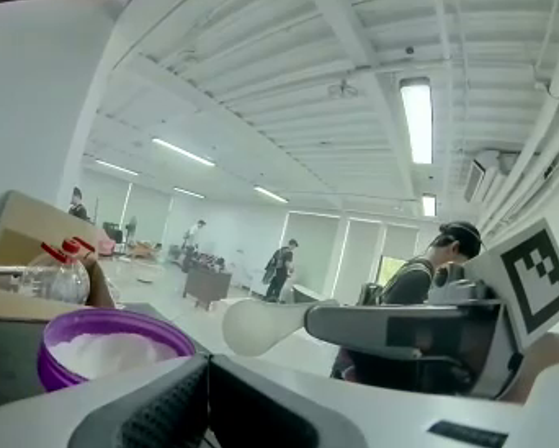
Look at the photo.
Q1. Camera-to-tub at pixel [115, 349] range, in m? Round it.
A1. 0.2 metres

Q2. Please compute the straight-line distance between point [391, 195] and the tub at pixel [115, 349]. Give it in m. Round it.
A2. 5.0 metres

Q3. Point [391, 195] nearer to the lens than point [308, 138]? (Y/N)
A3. N

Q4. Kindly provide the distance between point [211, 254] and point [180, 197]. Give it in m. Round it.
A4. 1.3 metres

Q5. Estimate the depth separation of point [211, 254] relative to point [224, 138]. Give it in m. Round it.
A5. 1.0 metres

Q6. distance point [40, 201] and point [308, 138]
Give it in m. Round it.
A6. 3.0 metres

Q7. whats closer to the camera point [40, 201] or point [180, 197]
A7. point [40, 201]

